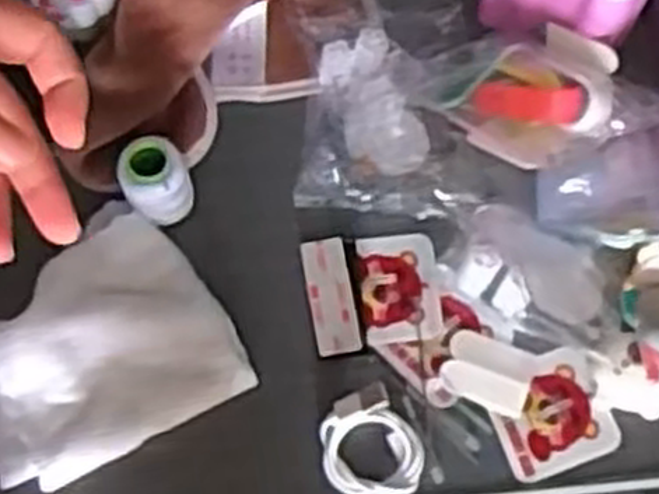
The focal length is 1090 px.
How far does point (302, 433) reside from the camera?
515 millimetres

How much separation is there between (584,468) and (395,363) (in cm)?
10.3

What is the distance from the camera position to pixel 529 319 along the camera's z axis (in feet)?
1.656

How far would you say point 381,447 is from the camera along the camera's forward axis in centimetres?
51.2

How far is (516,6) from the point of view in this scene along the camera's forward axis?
55.7 centimetres

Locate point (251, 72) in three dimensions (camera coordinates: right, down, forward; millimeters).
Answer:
(-41, -91, 575)

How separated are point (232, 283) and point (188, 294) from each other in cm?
2.8

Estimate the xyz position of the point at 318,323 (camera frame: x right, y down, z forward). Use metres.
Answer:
(-0.005, 0.037, 0.532)

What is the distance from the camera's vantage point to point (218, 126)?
1.858 feet

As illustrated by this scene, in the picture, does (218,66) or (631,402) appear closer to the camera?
(631,402)

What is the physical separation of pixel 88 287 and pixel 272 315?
8.7 centimetres

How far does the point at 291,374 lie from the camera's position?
0.524 metres

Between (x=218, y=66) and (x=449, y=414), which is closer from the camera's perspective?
(x=449, y=414)

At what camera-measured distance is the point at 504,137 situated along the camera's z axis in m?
0.540

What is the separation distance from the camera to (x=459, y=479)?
1.675ft

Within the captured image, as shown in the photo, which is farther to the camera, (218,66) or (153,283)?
(218,66)

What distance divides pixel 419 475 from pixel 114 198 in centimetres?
20.1

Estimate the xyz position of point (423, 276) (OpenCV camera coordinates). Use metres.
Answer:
(0.047, 0.015, 0.544)

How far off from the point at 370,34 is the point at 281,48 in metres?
0.056

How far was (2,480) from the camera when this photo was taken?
19.78 inches

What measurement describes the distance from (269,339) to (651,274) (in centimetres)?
18.6
